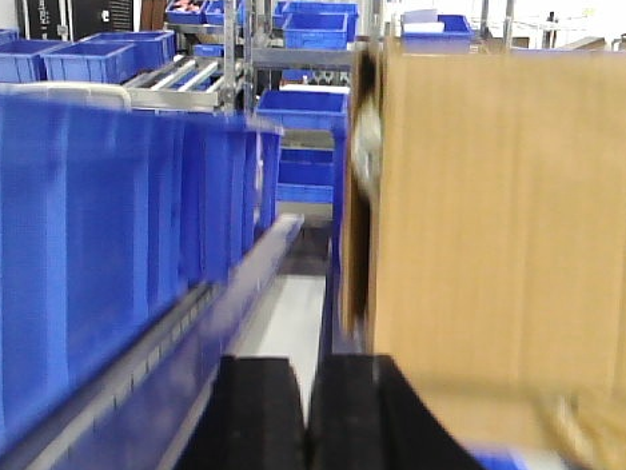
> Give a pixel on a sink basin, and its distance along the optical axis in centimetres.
Not in this picture.
> Range to the cardboard box at <530, 219>, in centimetres?
28.8
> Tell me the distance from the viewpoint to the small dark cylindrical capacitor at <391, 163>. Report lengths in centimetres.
Not in this picture.
> Along the viewing direction, how far away is the spot at <34, 175>, in centimetres?
30.0
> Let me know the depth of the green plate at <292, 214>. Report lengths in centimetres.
Can't see any green plate.
